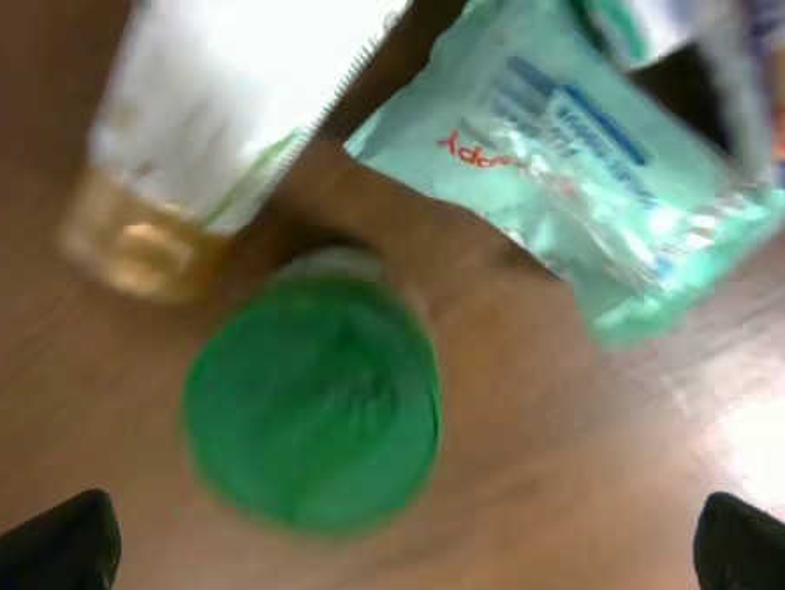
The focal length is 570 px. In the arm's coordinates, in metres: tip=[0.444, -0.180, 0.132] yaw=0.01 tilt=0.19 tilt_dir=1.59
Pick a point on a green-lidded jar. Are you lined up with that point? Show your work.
Green-lidded jar: pixel (312, 384)
Going straight down, the gripper lands at: (400, 416)
Gap right in the picture ≈ -0.021 m
Gap up in the picture ≈ 0.008 m
Picture right, in the arm's axes = (cos(yaw), sin(yaw)) = (cos(0.01), sin(0.01)) = (1.000, 0.010)
Picture up, in the arm's axes = (-sin(yaw), cos(yaw)) = (-0.010, 1.000)
Move = gap right × picture right + gap up × picture up = -0.021 × (1.000, 0.010) + 0.008 × (-0.010, 1.000) = (-0.021, 0.008) m
Goal = tip + move = (0.444, -0.180) + (-0.021, 0.008) = (0.423, -0.172) m
Distance to move = √((-0.021)² + 0.008²) = 0.022 m
Lined up (within 0.02 m)? 0.022 ≥ 0.02, so no
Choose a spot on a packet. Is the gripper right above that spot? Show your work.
Packet: pixel (520, 132)
Going straight down, the gripper lands at: (400, 416)
Gap right in the picture ≈ 0.034 m
Gap up in the picture ≈ 0.069 m
Picture right, in the arm's axes = (cos(yaw), sin(yaw)) = (cos(0.01), sin(0.01)) = (1.000, 0.010)
Picture up, in the arm's axes = (-sin(yaw), cos(yaw)) = (-0.010, 1.000)
Move = gap right × picture right + gap up × picture up = 0.034 × (1.000, 0.010) + 0.069 × (-0.010, 1.000) = (0.033, 0.069) m
Goal = tip + move = (0.444, -0.180) + (0.033, 0.069) = (0.477, -0.111) m
Distance to move = √(0.033² + 0.069²) = 0.076 m
Lined up (within 0.02 m)? 0.076 ≥ 0.02, so no
